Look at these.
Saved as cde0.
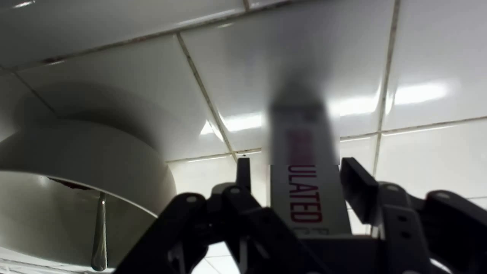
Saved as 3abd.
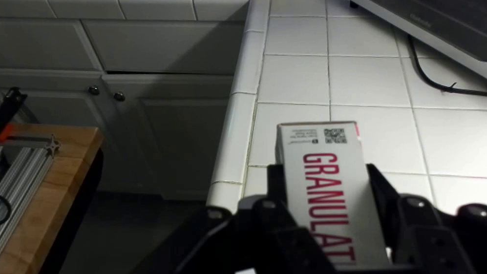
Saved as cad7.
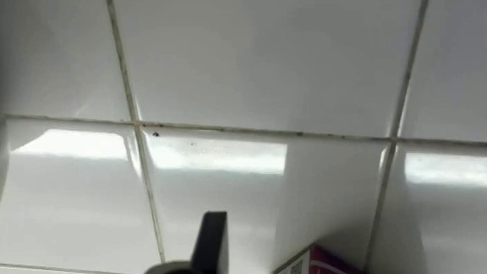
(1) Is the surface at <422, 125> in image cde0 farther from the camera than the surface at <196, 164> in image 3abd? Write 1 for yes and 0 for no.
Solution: 0
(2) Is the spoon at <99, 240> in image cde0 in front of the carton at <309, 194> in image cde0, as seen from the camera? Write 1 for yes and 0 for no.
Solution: 0
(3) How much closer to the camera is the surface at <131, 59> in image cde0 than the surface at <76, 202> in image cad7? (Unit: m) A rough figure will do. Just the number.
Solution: 0.09
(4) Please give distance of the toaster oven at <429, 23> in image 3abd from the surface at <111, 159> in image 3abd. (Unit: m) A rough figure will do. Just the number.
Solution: 1.06
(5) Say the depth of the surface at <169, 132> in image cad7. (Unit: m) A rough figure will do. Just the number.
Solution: 0.22
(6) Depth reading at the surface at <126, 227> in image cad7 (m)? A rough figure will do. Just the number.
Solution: 0.26
